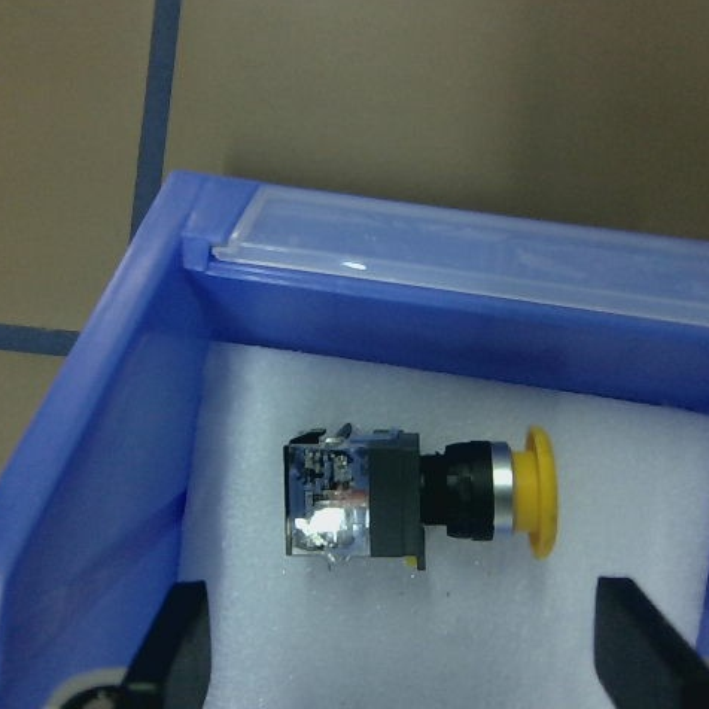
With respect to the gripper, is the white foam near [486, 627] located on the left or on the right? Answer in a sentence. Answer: To bring the tool in line with the white foam near [486, 627], nudge it right.
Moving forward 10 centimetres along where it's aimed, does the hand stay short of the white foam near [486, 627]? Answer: nope
